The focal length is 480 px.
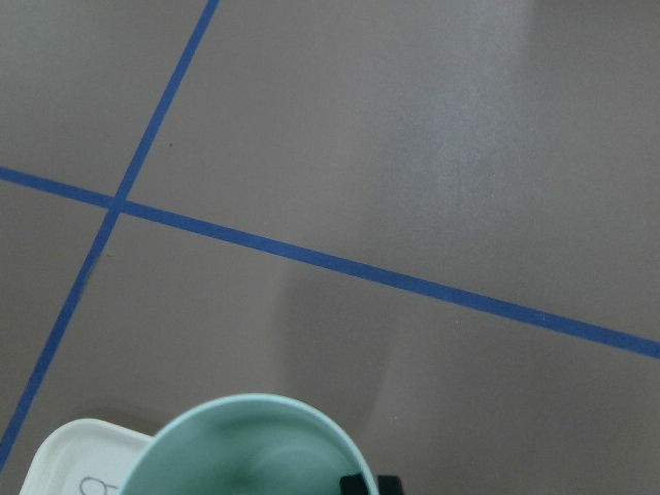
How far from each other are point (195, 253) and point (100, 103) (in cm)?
15.6

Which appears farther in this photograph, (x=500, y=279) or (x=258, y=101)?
(x=258, y=101)

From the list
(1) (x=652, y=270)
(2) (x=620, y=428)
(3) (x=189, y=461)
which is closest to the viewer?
(3) (x=189, y=461)

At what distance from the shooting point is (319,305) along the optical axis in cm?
31.8

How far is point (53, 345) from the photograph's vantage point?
1.078 feet

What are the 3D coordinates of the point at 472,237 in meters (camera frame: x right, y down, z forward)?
(0.096, -0.005, 0.320)

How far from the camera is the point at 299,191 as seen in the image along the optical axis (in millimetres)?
343

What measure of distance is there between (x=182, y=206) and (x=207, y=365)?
11.6 cm

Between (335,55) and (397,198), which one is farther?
(335,55)

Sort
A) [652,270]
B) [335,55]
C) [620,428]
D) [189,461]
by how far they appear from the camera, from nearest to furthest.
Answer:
[189,461] < [620,428] < [652,270] < [335,55]

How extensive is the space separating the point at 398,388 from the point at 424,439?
33 millimetres

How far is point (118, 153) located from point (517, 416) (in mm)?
337

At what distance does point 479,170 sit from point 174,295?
9.03 inches

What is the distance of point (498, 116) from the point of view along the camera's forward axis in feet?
1.127

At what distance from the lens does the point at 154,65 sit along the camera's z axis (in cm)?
38.8

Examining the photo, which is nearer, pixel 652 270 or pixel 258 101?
pixel 652 270

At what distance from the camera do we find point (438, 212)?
328mm

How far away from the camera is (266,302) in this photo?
0.322 m

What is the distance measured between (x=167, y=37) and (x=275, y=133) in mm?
134

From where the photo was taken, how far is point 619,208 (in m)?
0.316

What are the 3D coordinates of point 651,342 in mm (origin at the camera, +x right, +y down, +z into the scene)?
(198, 60, 292)

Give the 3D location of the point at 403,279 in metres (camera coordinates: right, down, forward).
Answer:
(0.049, 0.023, 0.317)

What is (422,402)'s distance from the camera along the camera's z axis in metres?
0.295
